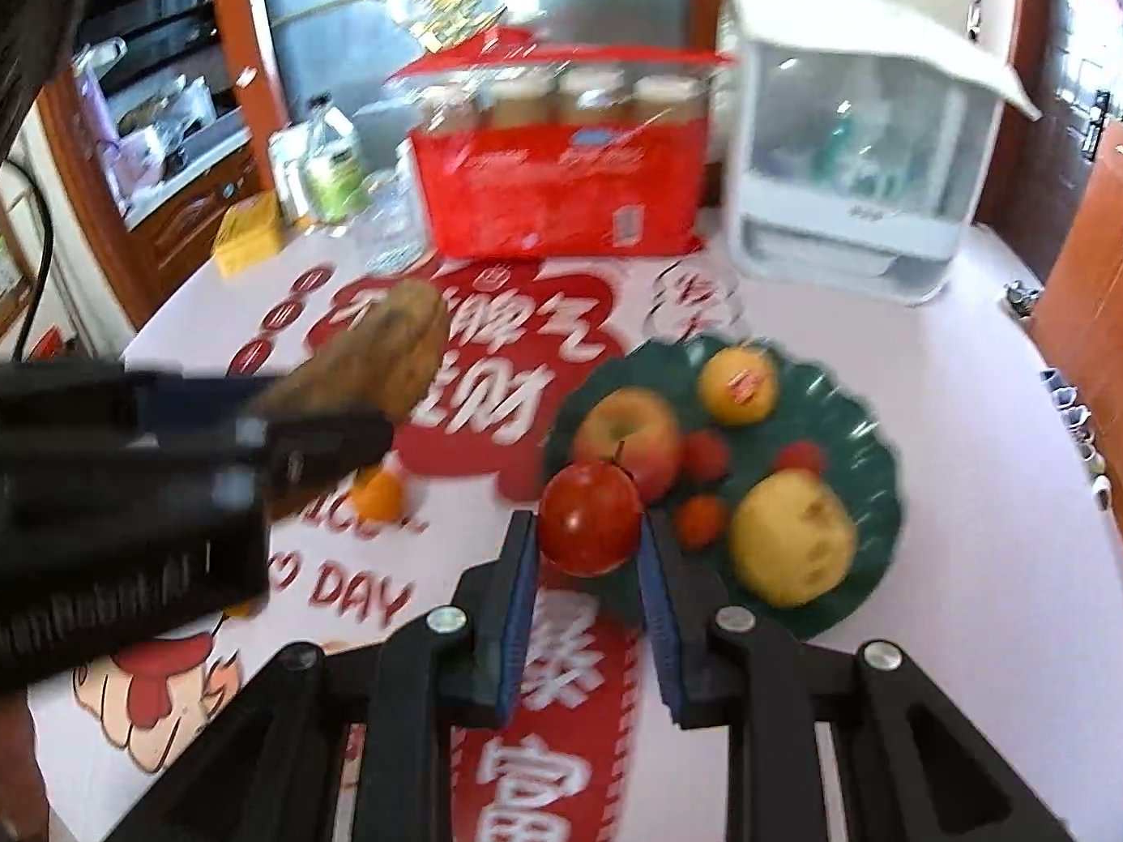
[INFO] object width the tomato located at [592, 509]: 0.025 m
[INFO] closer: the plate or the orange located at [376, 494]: the orange
